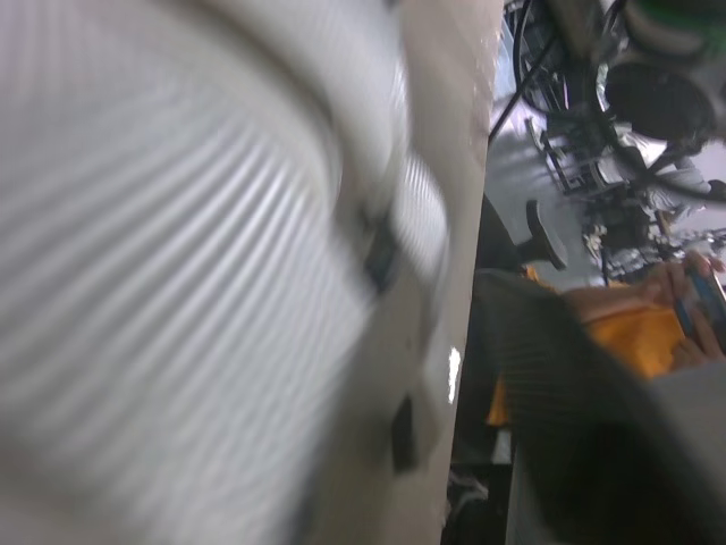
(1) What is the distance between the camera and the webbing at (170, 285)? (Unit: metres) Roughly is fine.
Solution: 0.10
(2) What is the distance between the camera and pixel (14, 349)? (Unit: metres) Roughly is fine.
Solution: 0.08
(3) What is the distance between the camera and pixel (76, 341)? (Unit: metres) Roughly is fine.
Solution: 0.08
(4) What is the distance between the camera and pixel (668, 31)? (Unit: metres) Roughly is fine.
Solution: 0.22
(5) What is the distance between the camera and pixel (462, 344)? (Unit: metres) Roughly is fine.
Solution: 0.21
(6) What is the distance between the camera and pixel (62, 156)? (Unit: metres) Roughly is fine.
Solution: 0.09
